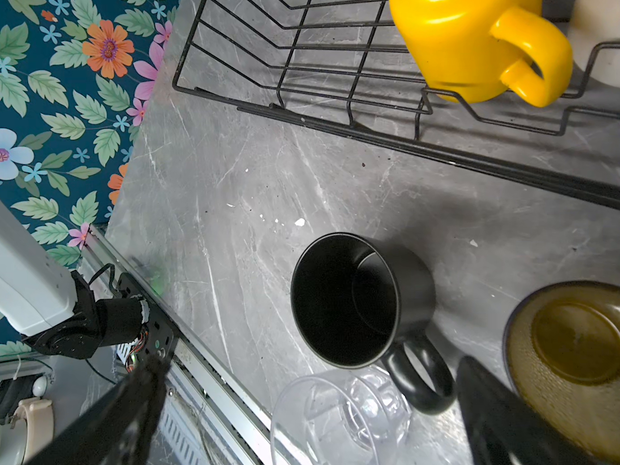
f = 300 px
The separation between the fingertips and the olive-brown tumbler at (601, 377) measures 214 mm.
